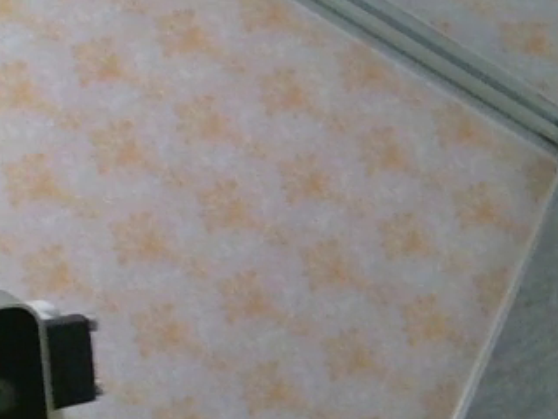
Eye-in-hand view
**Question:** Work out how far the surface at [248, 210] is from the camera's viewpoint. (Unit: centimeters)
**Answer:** 71.9

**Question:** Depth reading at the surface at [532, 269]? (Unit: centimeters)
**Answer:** 67.5

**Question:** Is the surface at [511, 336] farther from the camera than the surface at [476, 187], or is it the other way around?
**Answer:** surface at [476, 187]

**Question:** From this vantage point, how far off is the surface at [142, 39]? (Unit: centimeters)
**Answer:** 72.5

